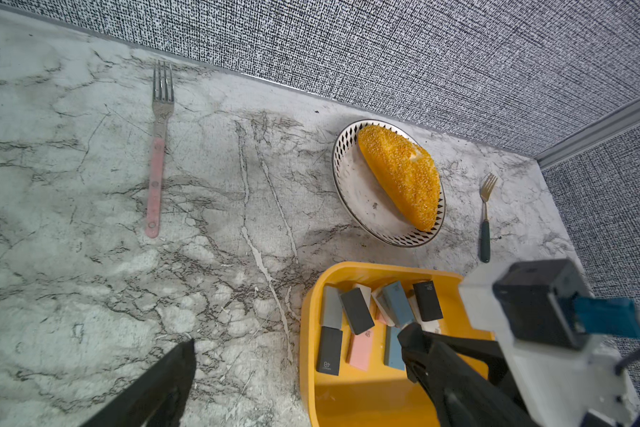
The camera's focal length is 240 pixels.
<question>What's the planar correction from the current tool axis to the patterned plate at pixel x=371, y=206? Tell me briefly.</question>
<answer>Shift 9.9 centimetres right and 6.2 centimetres down.</answer>
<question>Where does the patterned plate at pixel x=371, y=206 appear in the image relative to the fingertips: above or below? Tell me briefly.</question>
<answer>In the image, the patterned plate at pixel x=371, y=206 is above the fingertips.</answer>
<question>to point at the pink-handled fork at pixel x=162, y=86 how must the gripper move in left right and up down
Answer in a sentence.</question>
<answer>The end effector points straight at the pink-handled fork at pixel x=162, y=86 after shifting 18.9 centimetres left and 9.0 centimetres up.</answer>
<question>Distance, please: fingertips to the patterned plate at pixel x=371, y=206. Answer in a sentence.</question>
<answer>From the fingertips, the distance to the patterned plate at pixel x=371, y=206 comes to 29.2 centimetres.</answer>
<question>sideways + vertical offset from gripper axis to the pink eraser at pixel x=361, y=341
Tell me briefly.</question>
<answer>Shift 6.5 centimetres right and 16.1 centimetres down.</answer>
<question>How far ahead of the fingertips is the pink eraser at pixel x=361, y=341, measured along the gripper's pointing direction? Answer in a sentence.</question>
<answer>The approach depth from the fingertips to the pink eraser at pixel x=361, y=341 is about 12.7 centimetres.</answer>
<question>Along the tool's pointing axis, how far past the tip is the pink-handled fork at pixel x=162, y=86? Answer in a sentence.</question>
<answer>The forward offset of the pink-handled fork at pixel x=162, y=86 from the gripper's fingertips along the approach axis is 29.0 centimetres.</answer>
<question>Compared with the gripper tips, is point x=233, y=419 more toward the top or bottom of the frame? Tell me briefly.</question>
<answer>Point x=233, y=419 is nearer the bottom of the frame than the gripper tips.</answer>
